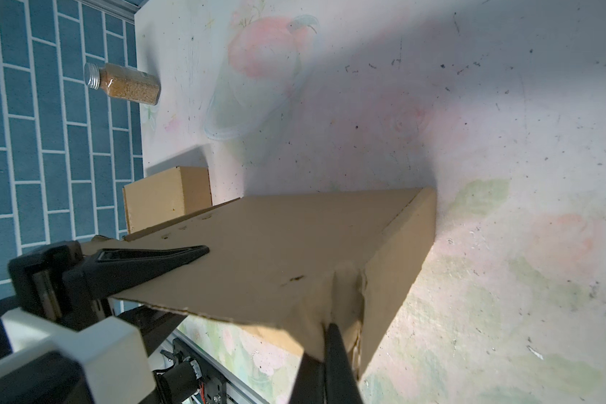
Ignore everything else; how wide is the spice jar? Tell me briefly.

Something like 0.059 m.

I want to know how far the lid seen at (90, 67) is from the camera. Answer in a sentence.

The camera is 0.461 m from the lid seen at (90, 67).

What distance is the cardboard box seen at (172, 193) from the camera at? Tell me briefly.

Approximately 0.436 m.

